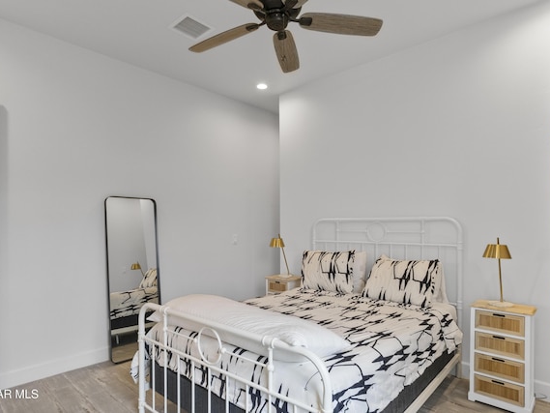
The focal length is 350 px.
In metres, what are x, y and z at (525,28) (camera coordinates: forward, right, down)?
(2.67, 1.93, -1.37)

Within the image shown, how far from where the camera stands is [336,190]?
384 cm

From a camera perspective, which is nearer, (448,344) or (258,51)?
(448,344)

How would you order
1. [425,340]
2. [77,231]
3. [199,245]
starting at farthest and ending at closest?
1. [199,245]
2. [77,231]
3. [425,340]

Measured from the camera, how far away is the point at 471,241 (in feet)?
9.52

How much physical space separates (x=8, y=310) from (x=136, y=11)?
255 cm

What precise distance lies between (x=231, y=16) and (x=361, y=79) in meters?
1.53

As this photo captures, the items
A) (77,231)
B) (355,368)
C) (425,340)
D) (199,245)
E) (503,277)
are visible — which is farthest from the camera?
(199,245)

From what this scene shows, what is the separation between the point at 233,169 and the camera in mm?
4630

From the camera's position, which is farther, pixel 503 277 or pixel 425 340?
pixel 503 277

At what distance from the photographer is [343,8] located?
105 inches

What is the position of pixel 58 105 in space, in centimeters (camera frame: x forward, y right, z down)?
(313, -191, -89)

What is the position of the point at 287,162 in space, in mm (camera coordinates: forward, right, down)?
(4330, 157, -537)

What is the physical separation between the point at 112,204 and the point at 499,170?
3.44 m

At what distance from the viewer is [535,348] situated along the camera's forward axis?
8.47 ft

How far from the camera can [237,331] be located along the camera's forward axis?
5.47 feet

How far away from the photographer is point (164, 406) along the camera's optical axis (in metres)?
2.24

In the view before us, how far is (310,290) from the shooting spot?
3444 mm

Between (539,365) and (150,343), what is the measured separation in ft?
9.17

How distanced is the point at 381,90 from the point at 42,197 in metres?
3.26

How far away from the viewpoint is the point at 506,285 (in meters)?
2.71

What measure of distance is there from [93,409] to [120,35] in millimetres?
2958

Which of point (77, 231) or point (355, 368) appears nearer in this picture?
point (355, 368)
